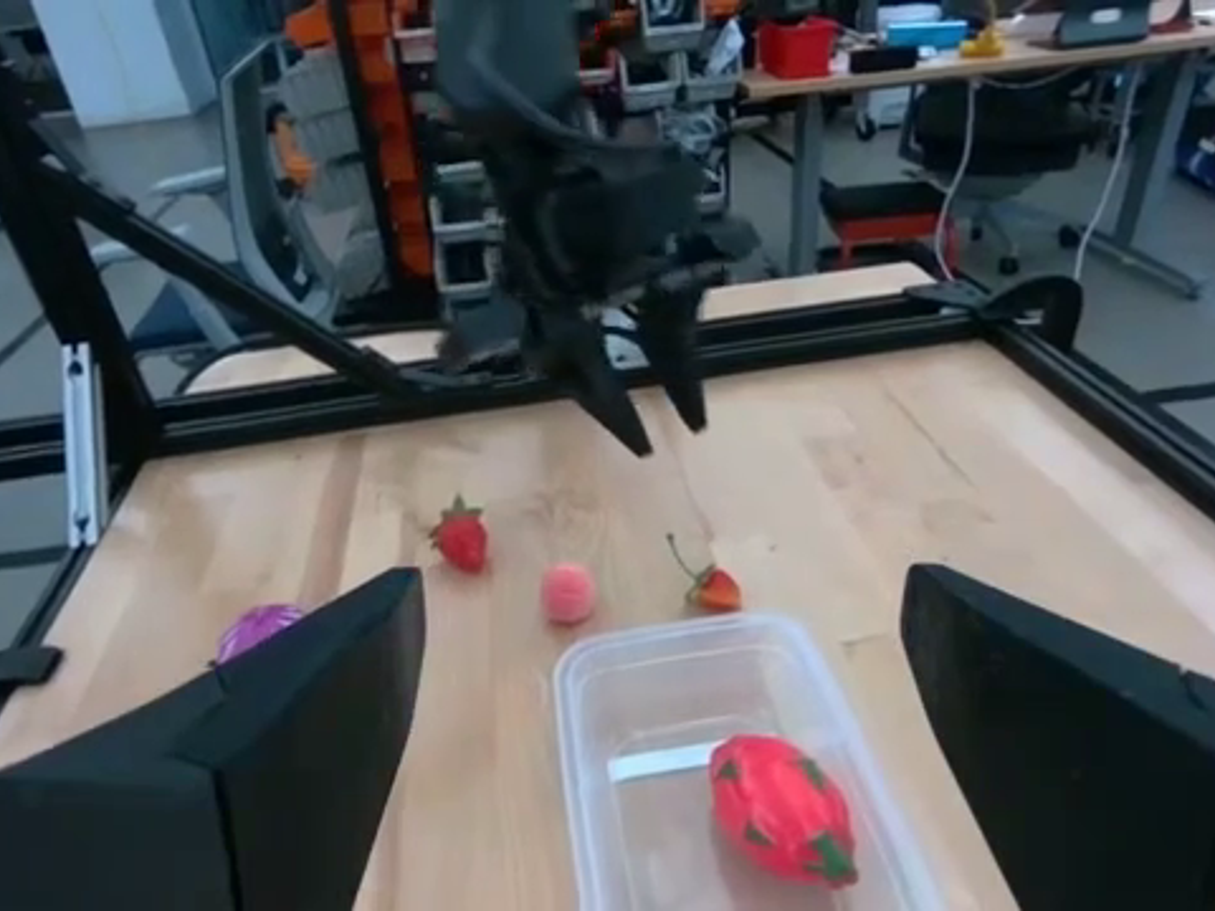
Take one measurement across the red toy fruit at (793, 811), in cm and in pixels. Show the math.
Actual size ≈ 5.0 cm
Edges: (718, 818), (846, 807)
Size in the image = √((846 - 718)² + (818 - 807)²) = 128 px
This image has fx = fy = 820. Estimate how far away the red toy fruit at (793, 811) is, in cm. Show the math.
Depth = focal length × actual size / size in the image = 820 × 5.0 / 128 = 32.0 cm
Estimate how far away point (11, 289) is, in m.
3.54
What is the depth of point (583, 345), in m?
0.40
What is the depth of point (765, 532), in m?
0.52
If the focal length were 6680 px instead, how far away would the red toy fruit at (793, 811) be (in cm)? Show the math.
Depth = focal length × actual size / size in the image = 6680 × 5.0 / 128 = 260.9 cm
